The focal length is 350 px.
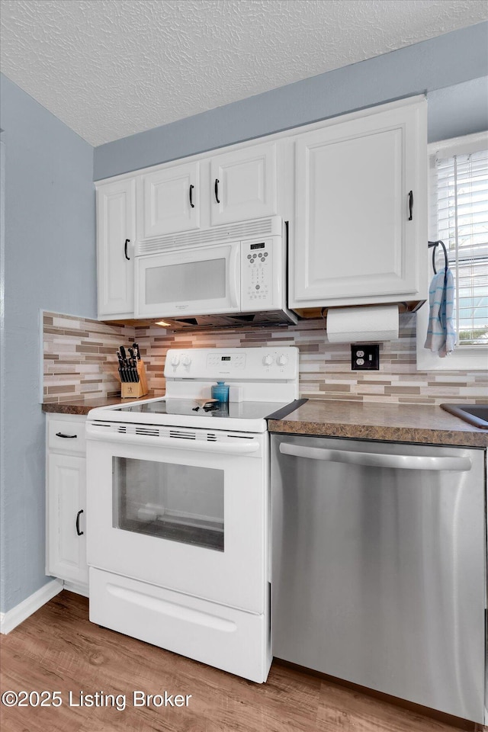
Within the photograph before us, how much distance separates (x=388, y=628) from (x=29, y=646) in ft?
4.66

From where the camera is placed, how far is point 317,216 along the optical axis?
155 cm

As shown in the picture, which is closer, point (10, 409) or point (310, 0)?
point (310, 0)

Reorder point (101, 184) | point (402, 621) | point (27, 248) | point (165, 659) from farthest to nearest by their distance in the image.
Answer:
point (101, 184)
point (27, 248)
point (165, 659)
point (402, 621)

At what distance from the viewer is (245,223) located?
1.64 m

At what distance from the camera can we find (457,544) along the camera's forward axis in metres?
1.08

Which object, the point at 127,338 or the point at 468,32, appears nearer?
the point at 468,32

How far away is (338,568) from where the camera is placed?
1.20 meters

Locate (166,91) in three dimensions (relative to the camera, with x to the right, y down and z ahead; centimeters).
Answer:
(-36, -127, 162)

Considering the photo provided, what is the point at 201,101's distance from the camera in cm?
170

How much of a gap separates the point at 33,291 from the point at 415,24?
1931 mm

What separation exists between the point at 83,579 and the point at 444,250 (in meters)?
2.29

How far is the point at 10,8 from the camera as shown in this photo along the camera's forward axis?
1.23 metres

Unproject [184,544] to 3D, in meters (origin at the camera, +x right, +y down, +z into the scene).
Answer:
(-0.23, 0.69, 1.35)

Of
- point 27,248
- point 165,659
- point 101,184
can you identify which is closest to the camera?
point 165,659

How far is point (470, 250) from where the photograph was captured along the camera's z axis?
1665 millimetres

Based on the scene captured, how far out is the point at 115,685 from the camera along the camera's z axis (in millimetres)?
1267

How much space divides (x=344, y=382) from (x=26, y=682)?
5.82 feet

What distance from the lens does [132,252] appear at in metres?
1.95

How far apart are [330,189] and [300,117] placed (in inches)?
14.8

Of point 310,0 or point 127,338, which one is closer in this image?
point 310,0

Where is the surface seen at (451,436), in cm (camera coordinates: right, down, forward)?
(63, 21, 106)

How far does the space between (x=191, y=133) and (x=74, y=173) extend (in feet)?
2.24
